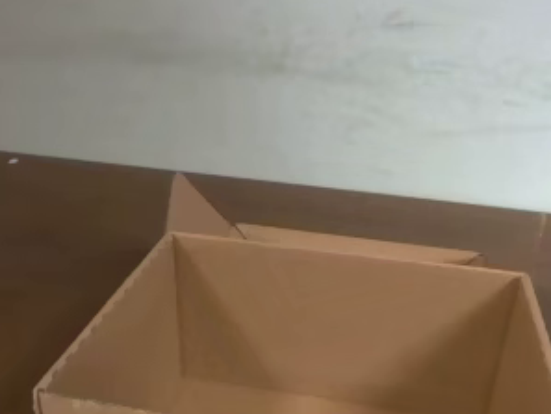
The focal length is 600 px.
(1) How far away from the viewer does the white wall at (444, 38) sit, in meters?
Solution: 0.553 meters.
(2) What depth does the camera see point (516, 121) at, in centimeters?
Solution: 56.7 centimeters.
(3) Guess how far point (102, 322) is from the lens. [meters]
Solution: 0.265 meters.
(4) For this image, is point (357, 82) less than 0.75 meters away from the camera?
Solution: Yes.
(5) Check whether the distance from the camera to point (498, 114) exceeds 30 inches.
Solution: No.
